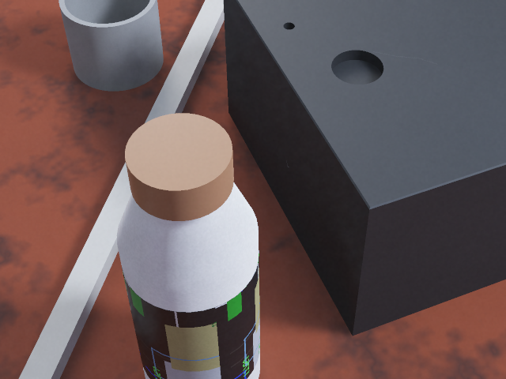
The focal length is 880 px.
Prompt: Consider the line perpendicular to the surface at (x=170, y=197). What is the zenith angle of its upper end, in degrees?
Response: 90

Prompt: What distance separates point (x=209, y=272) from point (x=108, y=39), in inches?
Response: 7.5

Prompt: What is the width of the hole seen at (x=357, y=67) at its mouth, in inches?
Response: 0.8

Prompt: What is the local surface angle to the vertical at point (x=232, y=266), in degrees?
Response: 21

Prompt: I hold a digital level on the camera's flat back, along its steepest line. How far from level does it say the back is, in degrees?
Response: 41

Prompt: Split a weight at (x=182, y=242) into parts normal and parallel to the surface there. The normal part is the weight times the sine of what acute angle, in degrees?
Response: 21

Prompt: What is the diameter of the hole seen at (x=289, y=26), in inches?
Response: 0.2

